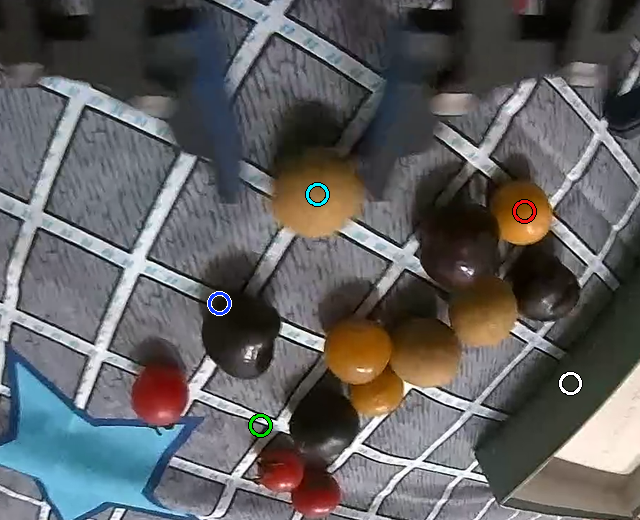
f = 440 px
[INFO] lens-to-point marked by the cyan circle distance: 0.113 m
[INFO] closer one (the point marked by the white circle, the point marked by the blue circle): the point marked by the blue circle
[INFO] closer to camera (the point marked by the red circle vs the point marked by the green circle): the point marked by the red circle
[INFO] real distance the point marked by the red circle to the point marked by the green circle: 0.131 m
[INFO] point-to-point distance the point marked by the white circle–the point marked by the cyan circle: 0.147 m
